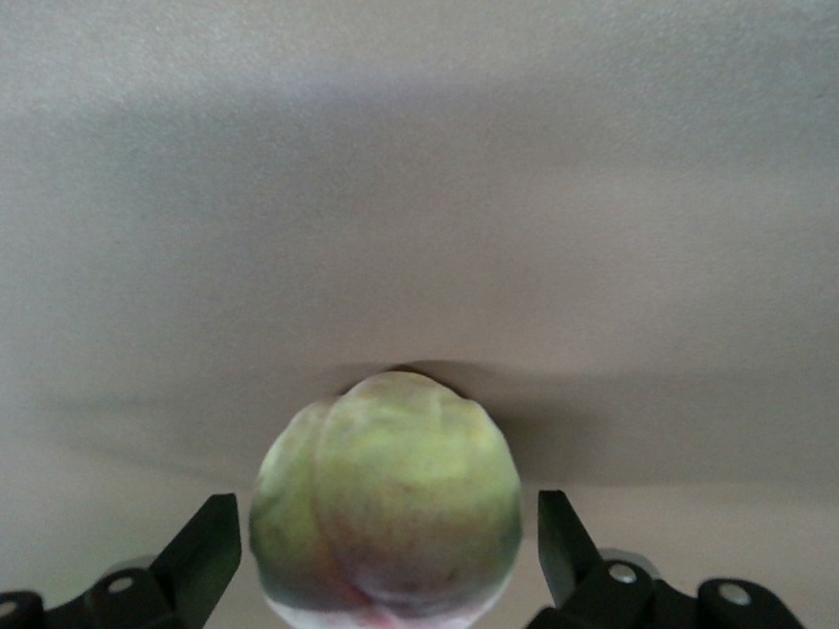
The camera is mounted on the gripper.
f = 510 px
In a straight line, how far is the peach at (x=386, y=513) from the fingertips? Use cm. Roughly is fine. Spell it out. four centimetres
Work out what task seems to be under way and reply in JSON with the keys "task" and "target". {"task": "grasping or releasing a piece of fruit", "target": "peach"}
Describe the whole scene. A greenish peach with some reddish colouring sits between the two black fingers of an open gripper. Behind it is a plain grey-beige surface with soft shadows. Nothing else stands out in view.
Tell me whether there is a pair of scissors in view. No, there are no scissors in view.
